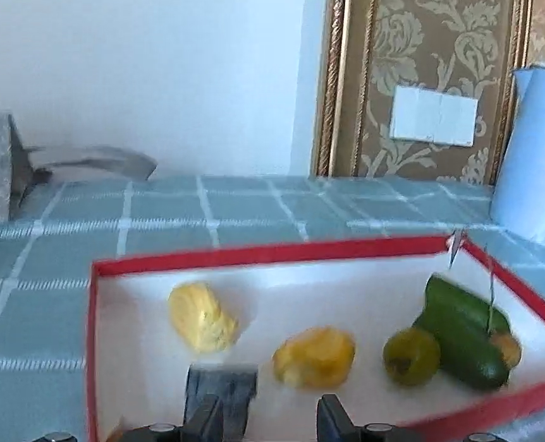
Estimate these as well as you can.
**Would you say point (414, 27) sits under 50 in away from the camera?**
Yes.

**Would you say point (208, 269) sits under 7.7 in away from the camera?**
No.

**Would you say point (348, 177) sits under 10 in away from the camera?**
No.

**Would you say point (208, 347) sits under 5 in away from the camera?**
No.

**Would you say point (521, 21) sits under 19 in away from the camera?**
No.

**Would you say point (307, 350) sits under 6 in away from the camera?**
No.

